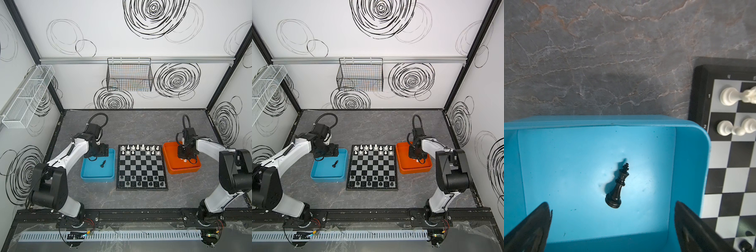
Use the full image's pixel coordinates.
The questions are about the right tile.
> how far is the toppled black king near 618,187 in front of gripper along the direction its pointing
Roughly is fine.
6 cm
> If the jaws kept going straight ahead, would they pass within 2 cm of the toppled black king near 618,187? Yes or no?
no
